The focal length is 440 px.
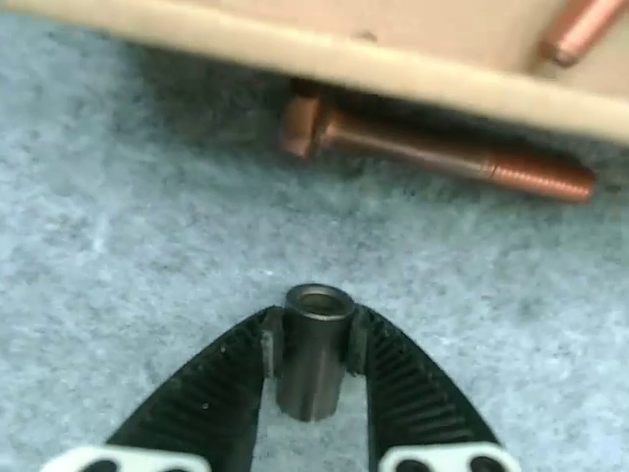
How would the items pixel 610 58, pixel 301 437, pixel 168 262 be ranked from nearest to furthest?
pixel 610 58 < pixel 168 262 < pixel 301 437

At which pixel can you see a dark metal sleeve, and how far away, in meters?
(313, 347), 0.110 meters

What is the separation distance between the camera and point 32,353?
5.07 inches

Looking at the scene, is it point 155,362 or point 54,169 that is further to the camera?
point 155,362

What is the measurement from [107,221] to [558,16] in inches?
4.48

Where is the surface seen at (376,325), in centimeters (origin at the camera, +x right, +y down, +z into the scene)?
(1.3, 2.2, 11.1)

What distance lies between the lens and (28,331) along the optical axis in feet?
0.413

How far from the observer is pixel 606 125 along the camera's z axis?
0.171 ft

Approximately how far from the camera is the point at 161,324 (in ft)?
0.409

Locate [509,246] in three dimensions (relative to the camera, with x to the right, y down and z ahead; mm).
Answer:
(48, 2, 115)

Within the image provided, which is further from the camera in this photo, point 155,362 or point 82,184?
point 155,362

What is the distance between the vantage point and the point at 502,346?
0.417 ft

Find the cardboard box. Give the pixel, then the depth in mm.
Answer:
(323, 61), 50 mm

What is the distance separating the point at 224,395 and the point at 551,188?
8.5cm

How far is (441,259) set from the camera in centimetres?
11.6

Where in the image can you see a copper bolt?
(432, 155)

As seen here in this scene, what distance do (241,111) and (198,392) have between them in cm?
6.2

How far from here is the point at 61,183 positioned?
109 mm

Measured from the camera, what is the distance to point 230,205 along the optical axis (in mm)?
111
